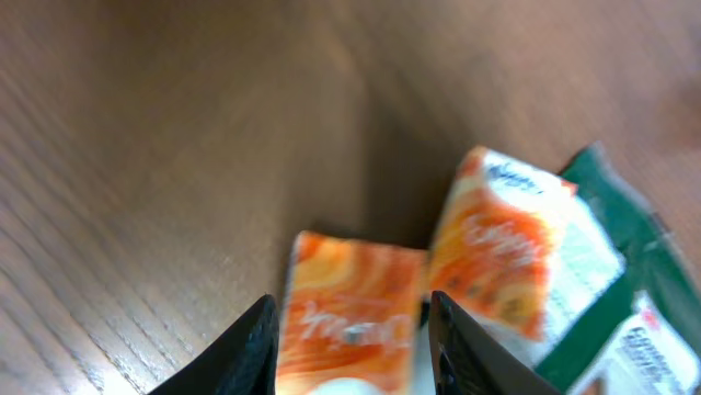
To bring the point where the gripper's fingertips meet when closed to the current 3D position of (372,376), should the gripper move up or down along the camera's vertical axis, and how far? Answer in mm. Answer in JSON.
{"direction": "down", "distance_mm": 28}

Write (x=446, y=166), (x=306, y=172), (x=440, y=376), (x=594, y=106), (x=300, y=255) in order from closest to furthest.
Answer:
(x=440, y=376), (x=300, y=255), (x=306, y=172), (x=446, y=166), (x=594, y=106)

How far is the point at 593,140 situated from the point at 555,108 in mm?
33

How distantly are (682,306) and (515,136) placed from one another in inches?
5.66

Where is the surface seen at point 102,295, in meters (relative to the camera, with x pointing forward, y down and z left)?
(0.137, 0.039, 0.095)

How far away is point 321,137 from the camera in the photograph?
173 mm

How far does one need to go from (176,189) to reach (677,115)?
0.324m

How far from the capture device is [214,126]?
0.160 meters

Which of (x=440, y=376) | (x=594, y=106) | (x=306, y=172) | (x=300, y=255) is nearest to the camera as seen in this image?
(x=440, y=376)

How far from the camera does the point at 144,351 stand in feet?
0.450

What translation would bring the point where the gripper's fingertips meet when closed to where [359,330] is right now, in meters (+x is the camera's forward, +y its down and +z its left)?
(0.033, 0.013, -0.005)

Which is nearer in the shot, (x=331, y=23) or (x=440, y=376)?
(x=440, y=376)

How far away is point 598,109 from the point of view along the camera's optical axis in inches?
8.97

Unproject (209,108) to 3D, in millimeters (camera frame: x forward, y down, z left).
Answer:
(161, -40, 62)

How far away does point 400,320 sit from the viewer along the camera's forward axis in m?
0.131

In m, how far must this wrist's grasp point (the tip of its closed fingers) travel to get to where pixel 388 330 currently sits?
0.040

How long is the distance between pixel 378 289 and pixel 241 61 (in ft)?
0.400

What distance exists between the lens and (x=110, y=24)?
156mm

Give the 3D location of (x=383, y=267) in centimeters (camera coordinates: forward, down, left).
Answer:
(13.7, 2.7, -1.4)

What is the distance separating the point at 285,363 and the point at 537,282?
106 millimetres

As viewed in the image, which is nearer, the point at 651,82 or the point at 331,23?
the point at 331,23

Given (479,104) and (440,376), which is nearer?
(440,376)

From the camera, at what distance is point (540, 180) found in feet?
0.536

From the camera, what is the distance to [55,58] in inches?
5.82

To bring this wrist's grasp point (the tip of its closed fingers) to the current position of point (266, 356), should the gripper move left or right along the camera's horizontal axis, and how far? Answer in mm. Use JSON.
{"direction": "left", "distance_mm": 19}

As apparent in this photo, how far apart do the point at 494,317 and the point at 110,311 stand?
0.498 feet

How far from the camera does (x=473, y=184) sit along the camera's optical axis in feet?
0.529
